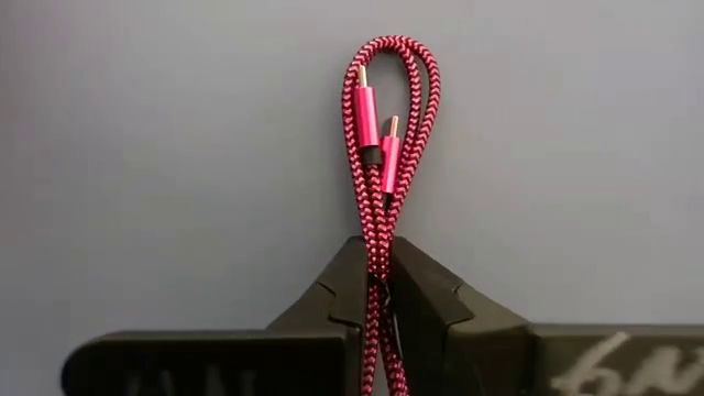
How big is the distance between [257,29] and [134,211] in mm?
74

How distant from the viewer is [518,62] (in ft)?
0.429

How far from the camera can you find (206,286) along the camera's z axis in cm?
11.4

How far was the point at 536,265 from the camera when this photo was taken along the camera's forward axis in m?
0.123

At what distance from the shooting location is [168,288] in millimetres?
113

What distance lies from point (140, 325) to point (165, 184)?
0.045 meters

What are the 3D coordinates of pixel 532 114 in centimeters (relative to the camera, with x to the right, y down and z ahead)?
(6.6, -3.0, 12.9)

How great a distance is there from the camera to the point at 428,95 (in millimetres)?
119

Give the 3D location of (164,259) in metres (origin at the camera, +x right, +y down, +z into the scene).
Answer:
(-0.059, 0.020, 0.114)

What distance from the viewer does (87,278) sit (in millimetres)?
111

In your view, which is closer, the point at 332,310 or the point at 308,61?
the point at 332,310

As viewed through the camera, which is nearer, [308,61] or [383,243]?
[383,243]

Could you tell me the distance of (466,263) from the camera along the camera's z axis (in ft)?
0.397

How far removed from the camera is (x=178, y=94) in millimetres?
120

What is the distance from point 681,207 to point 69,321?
212mm

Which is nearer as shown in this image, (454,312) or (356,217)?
(454,312)

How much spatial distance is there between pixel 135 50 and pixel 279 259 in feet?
0.283
